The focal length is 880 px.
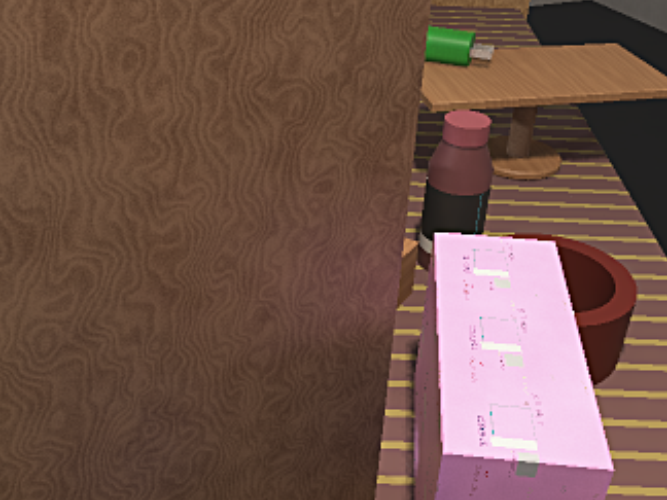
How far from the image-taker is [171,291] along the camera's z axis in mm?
276

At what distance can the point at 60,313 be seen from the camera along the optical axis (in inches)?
9.74

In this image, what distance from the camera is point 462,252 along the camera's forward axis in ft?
1.490

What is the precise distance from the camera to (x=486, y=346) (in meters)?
0.388

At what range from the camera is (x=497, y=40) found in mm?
1061

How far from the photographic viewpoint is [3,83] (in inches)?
8.14

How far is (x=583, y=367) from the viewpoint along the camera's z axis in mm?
379

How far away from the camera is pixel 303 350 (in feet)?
1.119

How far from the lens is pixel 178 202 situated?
26.2 cm
